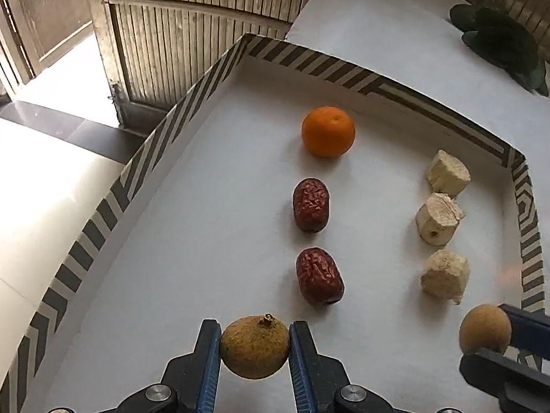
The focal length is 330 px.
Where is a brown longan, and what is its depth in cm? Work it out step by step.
Location: (255, 346)
Opposite edges: (251, 315), (258, 379)
Size in the image = √((258 − 251)² + (379 − 315)²) = 64 px
Actual size ≈ 2.3 cm
Depth = focal length × actual size / size in the image = 330 × 2.3 / 64 = 11.9 cm
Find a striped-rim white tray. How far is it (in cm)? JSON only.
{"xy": [80, 257], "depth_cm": 12.6}
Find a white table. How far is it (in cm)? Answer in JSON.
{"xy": [392, 26], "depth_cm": 29.8}
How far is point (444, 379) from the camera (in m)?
0.144
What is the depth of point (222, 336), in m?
0.116
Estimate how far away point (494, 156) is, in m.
0.190
